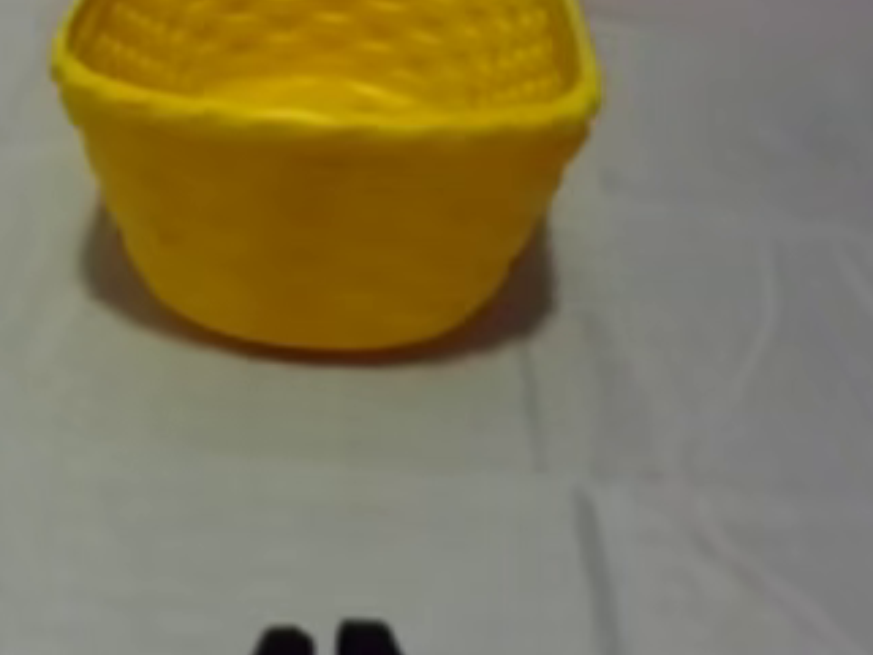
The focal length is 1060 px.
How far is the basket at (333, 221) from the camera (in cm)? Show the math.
Real size ≈ 15.4 cm
Edge pixels: (88, 152), (575, 152)
Size in pixels = 575 − 88 = 487 px
Depth = focal length × real size / size in pixels = 1060 × 15.4 / 487 = 33.5 cm
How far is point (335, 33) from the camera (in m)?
0.476
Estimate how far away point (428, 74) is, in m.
0.478
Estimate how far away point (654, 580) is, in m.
0.327
